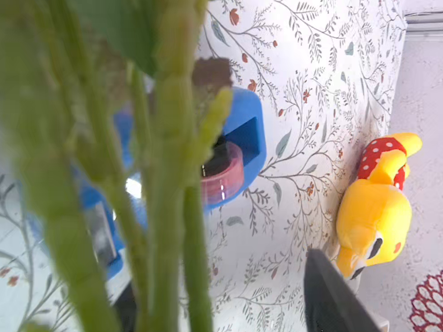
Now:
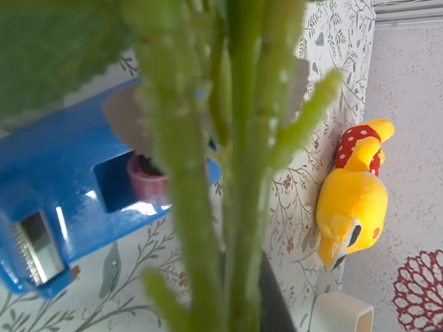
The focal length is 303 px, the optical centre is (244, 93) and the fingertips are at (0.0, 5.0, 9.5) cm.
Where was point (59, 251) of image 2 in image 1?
[112, 238]
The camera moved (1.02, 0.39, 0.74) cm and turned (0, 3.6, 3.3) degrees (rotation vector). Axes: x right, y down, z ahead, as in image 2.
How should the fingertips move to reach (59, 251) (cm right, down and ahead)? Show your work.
Match in image 1: (112, 238)
Lens distortion: small
With the camera's turn undone = (112, 238) rotated by (0, -3.6, -3.3) degrees = (98, 250)
Parallax in x = 98 − 59 = 39 px
Pixels from centre = 98 − 244 = -146 px
Depth = (focal length × move right − pixels from centre × move ahead) / parallax = (303 × 1.02 − (-146) × 0.74) / 39 = (309.06 − (-108.04)) / 39 = 417.1 / 39 = 10.7 cm
Right of the camera ≈ -6.5 cm
Down from the camera ≈ 5.2 cm
From the fingertips = (right, down, depth) − fingertips = (-6.5, 5.2, 10.7) − (0.0, 5.0, 9.5) = (-6.5, 0.2, 1.2) cm
Between the fingers? no
